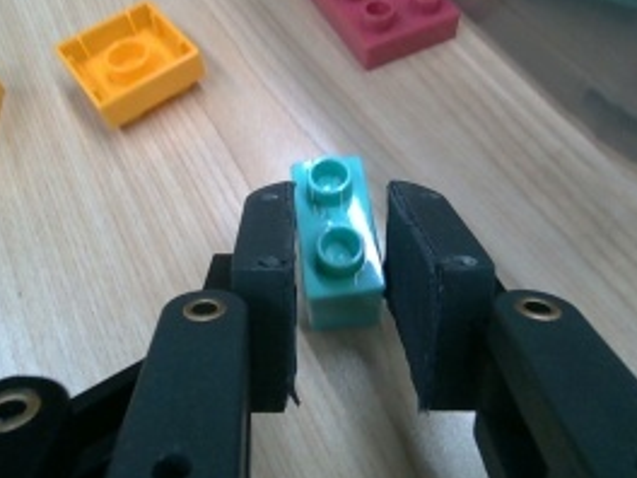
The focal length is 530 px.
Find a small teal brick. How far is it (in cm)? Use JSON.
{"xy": [343, 276], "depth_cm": 8.8}
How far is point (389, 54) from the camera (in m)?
0.15
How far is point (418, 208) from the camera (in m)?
0.09
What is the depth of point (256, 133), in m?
0.14
